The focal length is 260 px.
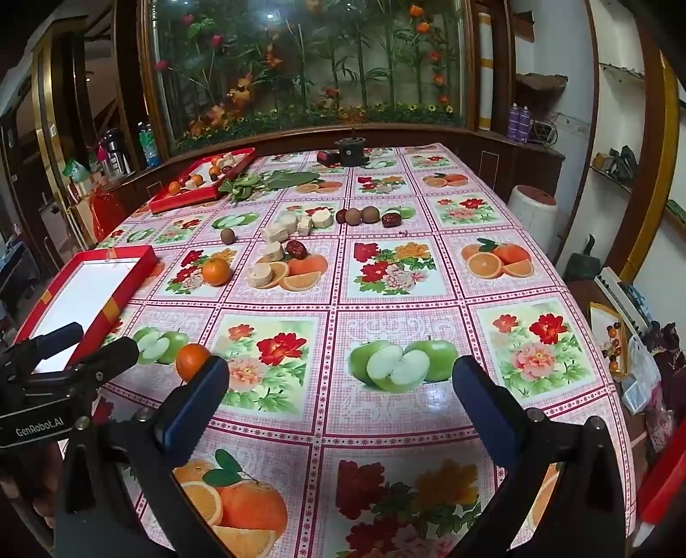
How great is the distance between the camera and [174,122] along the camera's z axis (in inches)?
45.17

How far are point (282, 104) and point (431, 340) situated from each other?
1.431 meters

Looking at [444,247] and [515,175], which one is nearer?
[444,247]

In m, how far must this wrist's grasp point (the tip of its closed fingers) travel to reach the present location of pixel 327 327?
0.100

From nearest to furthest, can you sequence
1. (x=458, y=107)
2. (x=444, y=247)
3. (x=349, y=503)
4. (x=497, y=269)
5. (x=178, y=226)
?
(x=349, y=503), (x=497, y=269), (x=444, y=247), (x=178, y=226), (x=458, y=107)

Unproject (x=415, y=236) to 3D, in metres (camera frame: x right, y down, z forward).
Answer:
(0.096, -0.059, 0.322)

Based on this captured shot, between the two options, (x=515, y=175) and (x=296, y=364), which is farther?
(x=515, y=175)

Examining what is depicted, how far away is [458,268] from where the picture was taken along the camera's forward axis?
0.864 feet

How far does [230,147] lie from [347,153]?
39.72 inches

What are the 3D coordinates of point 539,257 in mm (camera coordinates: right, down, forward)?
(239, -31, 249)

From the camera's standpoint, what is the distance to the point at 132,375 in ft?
0.620

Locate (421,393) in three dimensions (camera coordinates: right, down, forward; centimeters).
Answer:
(5.8, 7.9, 17.2)

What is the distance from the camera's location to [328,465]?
140 millimetres

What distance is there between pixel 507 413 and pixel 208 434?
0.189m

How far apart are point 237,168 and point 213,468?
2.010ft

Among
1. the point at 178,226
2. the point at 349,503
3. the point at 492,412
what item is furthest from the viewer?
the point at 178,226

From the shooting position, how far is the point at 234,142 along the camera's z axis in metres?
1.179

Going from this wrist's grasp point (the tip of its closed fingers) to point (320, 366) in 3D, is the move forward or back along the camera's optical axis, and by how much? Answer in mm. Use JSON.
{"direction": "forward", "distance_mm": 71}

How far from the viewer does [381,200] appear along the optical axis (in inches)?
16.30

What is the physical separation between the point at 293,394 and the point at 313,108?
1.409m

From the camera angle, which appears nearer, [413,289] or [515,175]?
[413,289]

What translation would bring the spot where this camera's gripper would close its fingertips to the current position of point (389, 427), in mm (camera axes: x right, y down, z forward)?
(32, 60, 27)

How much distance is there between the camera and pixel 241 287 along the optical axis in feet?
0.907

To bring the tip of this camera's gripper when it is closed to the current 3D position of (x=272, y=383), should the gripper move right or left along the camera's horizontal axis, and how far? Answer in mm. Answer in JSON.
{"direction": "left", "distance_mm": 54}

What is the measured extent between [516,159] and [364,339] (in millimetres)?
1417

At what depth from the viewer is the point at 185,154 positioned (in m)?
1.223

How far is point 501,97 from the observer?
1.009m
